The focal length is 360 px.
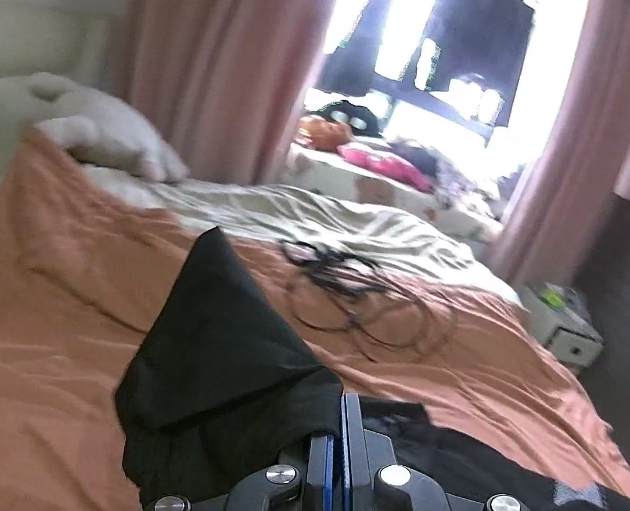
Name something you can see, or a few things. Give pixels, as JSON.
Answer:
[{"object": "bed", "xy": [11, 370]}]

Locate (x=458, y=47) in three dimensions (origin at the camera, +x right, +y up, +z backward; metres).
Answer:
(0.704, 1.108, -1.523)

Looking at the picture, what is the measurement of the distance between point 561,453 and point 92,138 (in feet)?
4.095

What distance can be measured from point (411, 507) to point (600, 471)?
0.843 meters

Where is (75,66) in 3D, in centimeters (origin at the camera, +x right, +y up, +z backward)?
(-92.1, 77.8, -102.1)

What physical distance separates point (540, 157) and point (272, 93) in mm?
1186

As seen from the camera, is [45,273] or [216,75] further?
[216,75]

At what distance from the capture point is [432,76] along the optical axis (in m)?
1.602

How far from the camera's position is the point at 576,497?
398 millimetres

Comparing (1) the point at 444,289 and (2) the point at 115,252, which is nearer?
(2) the point at 115,252

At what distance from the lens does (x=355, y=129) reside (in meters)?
1.929

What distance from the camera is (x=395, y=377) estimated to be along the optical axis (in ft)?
2.112

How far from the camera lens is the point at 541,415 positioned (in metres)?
0.638

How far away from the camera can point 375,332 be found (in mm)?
717

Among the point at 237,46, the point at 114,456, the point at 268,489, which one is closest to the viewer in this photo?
the point at 268,489

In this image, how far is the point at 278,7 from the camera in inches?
43.61

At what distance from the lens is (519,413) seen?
0.630 metres

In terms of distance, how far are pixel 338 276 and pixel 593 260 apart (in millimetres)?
1687
